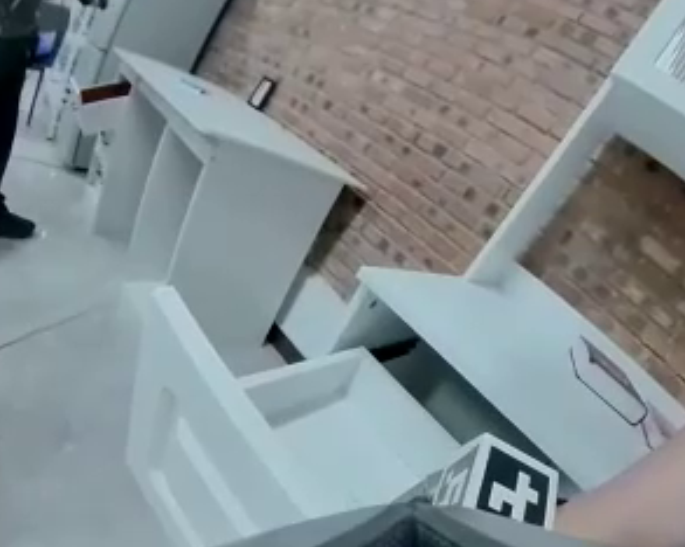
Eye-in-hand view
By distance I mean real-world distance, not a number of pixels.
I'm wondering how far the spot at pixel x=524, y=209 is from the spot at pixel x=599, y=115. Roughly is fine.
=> 265mm
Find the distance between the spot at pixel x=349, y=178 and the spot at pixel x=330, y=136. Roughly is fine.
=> 279mm
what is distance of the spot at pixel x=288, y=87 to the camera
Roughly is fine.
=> 1526mm
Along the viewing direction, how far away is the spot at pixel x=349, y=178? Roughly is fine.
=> 1185mm
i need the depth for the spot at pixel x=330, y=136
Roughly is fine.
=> 1355mm
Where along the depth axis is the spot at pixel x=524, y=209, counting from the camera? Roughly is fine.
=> 650mm
